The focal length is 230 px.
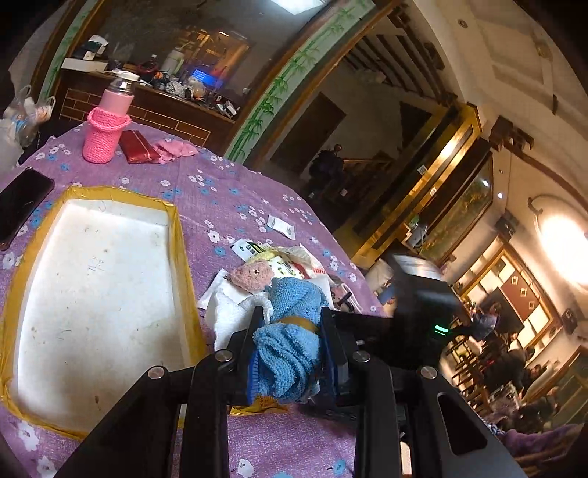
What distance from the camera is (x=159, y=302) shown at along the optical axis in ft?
0.717

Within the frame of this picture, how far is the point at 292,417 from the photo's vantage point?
0.683ft

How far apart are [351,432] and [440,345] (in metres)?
0.210

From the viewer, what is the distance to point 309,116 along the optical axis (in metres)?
4.236

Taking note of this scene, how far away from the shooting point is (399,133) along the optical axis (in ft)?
13.018

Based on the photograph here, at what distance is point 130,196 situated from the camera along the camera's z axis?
255mm

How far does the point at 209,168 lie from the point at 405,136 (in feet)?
14.903

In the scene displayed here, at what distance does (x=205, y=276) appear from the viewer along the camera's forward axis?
30.2cm

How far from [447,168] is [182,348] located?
2.693 metres

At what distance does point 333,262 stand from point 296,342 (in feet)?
1.744

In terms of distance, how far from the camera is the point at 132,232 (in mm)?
257

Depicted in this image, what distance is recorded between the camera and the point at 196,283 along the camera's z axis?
0.280 metres

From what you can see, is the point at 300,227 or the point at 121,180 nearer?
the point at 121,180

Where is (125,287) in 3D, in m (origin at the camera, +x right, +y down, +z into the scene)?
(-0.183, 0.037, 0.201)

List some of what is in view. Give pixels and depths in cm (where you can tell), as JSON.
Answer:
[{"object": "pink bottle", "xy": [107, 125]}, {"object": "red wallet", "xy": [138, 147], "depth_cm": 39.0}, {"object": "black phone", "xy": [22, 202]}]

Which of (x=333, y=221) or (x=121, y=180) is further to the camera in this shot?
(x=333, y=221)

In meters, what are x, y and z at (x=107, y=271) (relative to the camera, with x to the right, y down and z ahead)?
(-0.210, 0.020, 0.195)

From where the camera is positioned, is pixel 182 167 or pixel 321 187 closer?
pixel 182 167
